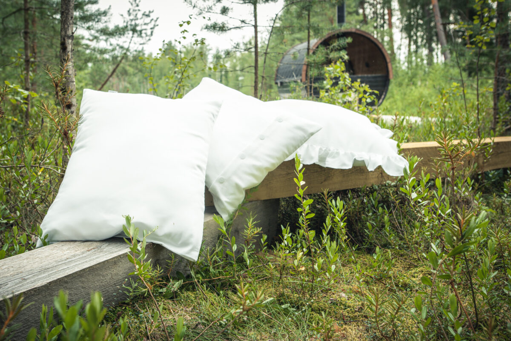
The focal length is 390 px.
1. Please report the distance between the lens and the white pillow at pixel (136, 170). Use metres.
1.19 metres.
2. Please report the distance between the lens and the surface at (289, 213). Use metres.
1.82 metres.
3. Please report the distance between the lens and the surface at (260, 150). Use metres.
1.39 metres.
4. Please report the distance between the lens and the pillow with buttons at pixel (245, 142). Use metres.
1.40 metres.
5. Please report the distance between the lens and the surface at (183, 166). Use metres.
1.24 metres.
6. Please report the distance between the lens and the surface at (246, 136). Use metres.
1.41 metres.
